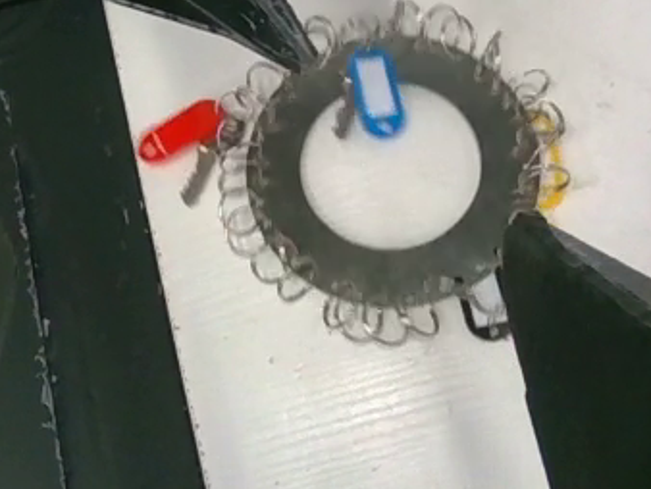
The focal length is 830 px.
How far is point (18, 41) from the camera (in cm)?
46.3
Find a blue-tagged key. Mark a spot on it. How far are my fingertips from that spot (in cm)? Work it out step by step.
Where the fingertips would meet: at (256, 237), depth ~ 14.9 cm
Blue-tagged key: at (378, 101), depth ~ 41.3 cm
Forward = object depth - fingertip depth = 41.3 - 14.9 = 26.4 cm
Right of the fingertips ~ 5.8 cm
Down from the fingertips ~ -3.6 cm
Straight-line distance = sqrt(forward**2 + right**2 + down**2) = sqrt(26.4**2 + 5.8**2 + (-3.6)**2) = 27.3 cm
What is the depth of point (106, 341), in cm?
39.0
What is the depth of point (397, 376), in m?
0.36
